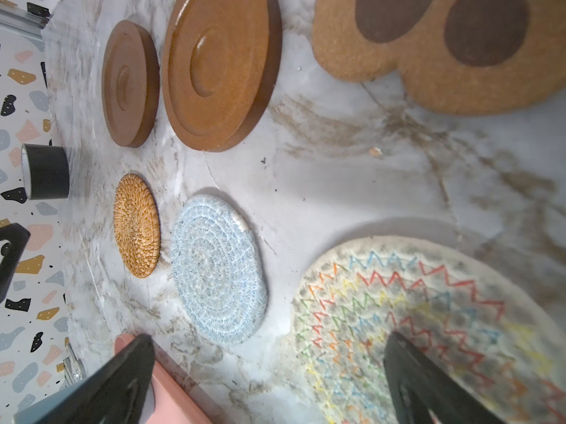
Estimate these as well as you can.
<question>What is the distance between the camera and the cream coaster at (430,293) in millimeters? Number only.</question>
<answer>96</answer>
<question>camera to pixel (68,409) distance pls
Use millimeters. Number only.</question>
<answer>57</answer>
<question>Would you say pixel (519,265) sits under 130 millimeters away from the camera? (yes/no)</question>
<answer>yes</answer>
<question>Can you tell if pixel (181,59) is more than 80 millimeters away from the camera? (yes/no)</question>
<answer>yes</answer>
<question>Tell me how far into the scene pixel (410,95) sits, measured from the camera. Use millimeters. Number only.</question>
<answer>97</answer>
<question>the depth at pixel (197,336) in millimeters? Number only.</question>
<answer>206</answer>
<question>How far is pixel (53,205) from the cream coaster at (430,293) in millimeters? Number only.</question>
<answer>742</answer>
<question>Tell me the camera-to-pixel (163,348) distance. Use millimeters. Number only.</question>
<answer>245</answer>
